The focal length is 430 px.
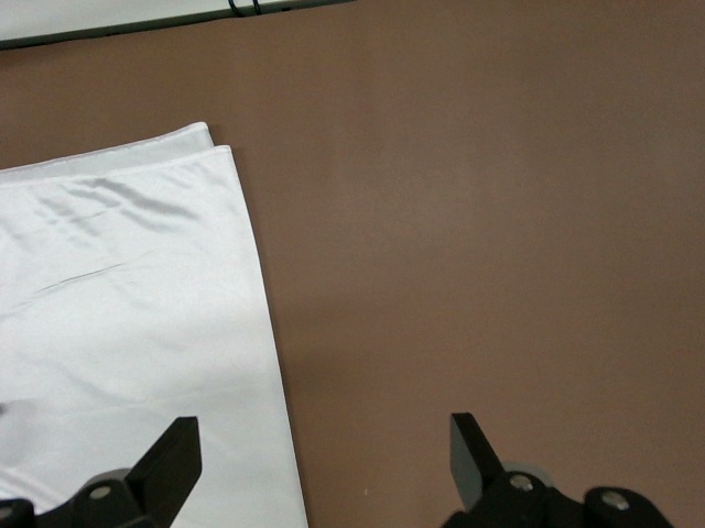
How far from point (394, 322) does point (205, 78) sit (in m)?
0.442

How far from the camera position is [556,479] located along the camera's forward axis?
0.631m

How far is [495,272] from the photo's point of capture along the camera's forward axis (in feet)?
2.030

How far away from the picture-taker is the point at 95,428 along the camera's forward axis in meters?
0.614

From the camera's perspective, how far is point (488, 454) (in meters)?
0.118

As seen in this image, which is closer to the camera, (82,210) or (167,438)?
(167,438)

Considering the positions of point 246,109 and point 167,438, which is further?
point 246,109

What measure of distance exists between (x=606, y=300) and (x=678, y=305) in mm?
108

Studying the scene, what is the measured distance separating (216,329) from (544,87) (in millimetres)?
587

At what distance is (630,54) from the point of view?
0.608 metres

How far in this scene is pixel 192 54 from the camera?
0.601m

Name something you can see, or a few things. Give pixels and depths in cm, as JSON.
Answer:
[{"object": "cloth", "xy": [120, 320], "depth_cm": 60.9}]

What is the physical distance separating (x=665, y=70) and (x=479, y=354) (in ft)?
1.610

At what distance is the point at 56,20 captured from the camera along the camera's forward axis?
0.598 meters

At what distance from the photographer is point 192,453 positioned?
143 mm

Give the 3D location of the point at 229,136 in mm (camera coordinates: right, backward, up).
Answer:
(-179, -606, 184)

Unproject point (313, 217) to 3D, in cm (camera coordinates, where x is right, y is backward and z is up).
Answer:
(-6.0, -61.2, 7.0)
